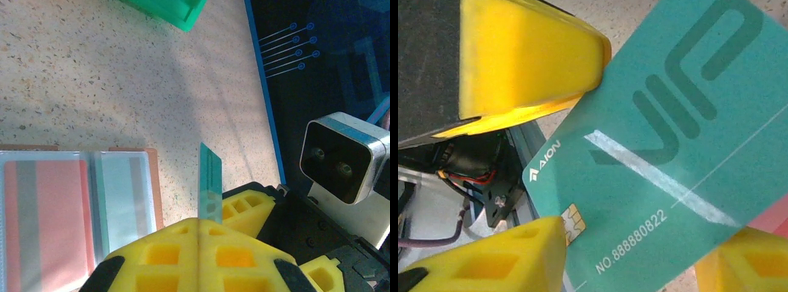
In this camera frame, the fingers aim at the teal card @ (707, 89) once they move up.
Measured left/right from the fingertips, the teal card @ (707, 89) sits 0.018 m to the right.
